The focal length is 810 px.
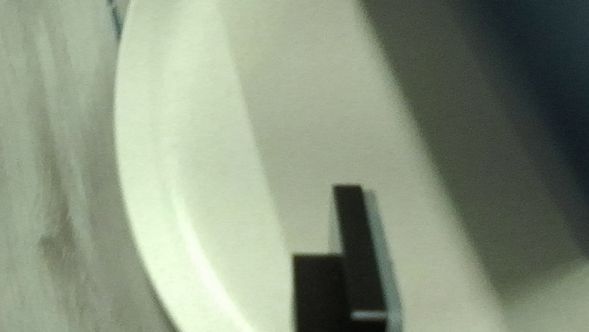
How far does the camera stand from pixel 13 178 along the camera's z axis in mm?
374

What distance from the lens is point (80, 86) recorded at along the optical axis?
0.356m

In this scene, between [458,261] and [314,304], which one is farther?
[458,261]

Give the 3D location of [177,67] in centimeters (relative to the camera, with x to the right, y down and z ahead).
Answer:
(-4.8, -4.0, 33.2)

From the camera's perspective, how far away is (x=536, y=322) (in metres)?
0.277

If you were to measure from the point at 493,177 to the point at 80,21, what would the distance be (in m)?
0.190

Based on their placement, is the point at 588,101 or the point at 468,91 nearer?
the point at 588,101

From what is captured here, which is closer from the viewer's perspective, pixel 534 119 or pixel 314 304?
pixel 314 304

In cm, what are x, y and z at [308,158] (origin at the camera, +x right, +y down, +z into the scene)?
(0.5, -0.3, 31.1)

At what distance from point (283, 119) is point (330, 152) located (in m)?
0.023

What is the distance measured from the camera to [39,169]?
36.7cm

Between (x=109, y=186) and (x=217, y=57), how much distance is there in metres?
0.076

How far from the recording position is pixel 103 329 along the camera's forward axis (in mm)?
354

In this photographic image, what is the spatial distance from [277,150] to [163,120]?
0.166ft

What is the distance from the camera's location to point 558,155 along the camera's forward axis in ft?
0.680

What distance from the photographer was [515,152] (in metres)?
0.279

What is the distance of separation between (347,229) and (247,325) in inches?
7.56

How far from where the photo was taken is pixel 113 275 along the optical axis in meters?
0.352

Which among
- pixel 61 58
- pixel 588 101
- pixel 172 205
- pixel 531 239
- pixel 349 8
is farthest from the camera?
pixel 61 58

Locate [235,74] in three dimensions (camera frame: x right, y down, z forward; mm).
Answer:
(-24, -36, 323)

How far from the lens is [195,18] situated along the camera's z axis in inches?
12.94

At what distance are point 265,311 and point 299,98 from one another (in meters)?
0.084

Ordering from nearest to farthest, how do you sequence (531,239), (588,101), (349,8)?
(588,101), (531,239), (349,8)
